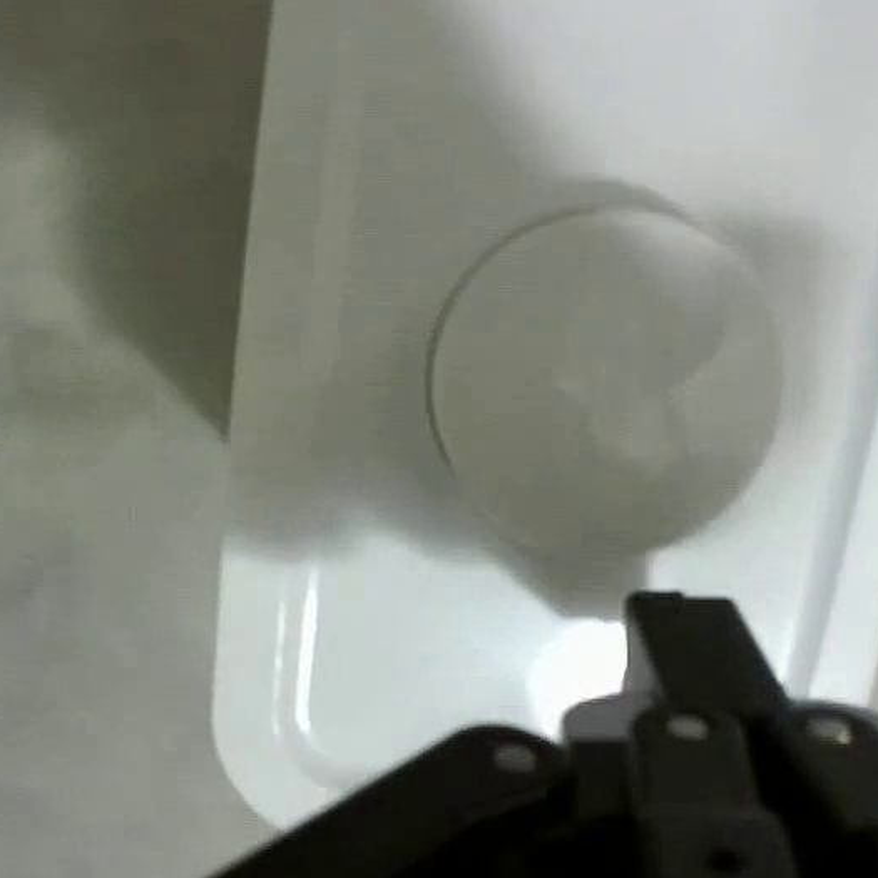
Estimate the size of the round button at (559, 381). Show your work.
Actual size ≈ 5.1 cm
Endpoints: (430, 381), (780, 381)
Size in pixels = 780 - 430 = 350 px
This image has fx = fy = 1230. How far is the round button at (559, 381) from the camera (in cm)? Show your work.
Distance = focal length × actual size / size in pixels = 1230 × 5.1 / 350 = 17.9 cm
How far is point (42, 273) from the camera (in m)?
0.330
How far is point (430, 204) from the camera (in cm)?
17.1
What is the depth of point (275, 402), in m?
0.177
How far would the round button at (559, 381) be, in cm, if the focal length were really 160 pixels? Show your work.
Distance = focal length × actual size / size in pixels = 160 × 5.1 / 350 = 2.3 cm
